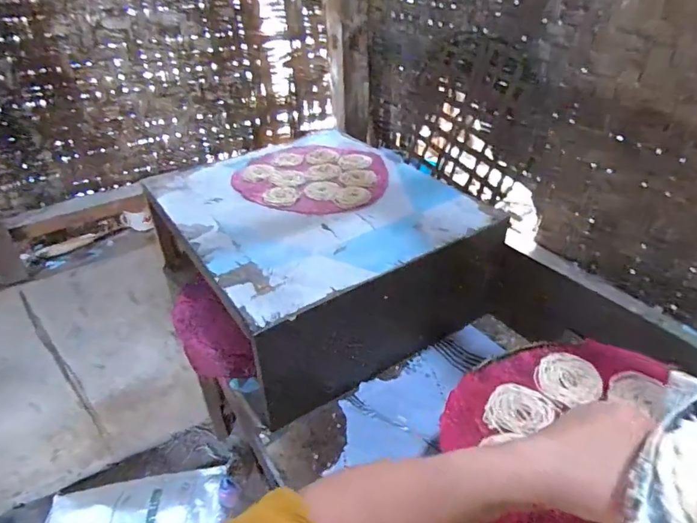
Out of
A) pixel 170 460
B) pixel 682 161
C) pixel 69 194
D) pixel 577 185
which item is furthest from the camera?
pixel 170 460

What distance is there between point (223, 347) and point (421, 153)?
70.2cm

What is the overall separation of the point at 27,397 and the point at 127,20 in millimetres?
1032

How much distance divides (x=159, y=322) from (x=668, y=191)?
1.27 meters

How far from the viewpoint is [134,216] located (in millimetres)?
1197

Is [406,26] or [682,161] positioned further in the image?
[406,26]

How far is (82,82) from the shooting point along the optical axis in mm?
1061

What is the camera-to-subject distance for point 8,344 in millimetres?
1110

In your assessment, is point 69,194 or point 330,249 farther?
point 69,194

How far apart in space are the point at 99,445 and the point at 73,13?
122.8cm

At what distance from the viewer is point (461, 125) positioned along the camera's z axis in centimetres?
110.4

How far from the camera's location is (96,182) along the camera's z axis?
1.21 meters

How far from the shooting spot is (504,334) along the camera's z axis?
947 millimetres

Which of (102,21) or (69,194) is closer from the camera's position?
(102,21)

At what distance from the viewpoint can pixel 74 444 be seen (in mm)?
1372

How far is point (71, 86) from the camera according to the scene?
1044 mm

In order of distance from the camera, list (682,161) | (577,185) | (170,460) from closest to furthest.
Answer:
1. (682,161)
2. (577,185)
3. (170,460)

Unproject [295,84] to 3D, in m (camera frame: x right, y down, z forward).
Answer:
(-0.161, -0.526, 1.363)

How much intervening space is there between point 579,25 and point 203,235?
2.487 feet

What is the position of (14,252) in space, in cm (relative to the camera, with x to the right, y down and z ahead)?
(-79.6, -2.1, 104.6)

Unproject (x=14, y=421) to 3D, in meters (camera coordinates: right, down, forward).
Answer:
(-0.946, 0.452, 1.243)

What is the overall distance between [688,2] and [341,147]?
70.2cm

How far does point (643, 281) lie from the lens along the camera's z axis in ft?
2.91
